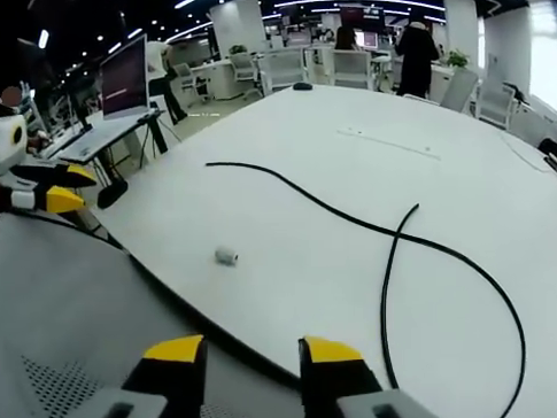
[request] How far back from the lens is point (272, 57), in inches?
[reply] Estimated at 106.7 in.
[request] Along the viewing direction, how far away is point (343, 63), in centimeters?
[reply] About 229.5 cm.
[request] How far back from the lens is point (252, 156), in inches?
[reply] It's 22.9 in away.
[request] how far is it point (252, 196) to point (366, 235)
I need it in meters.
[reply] It's about 0.220 m.
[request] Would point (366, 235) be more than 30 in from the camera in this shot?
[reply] no
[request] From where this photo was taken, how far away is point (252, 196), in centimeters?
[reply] Around 45.5 cm.
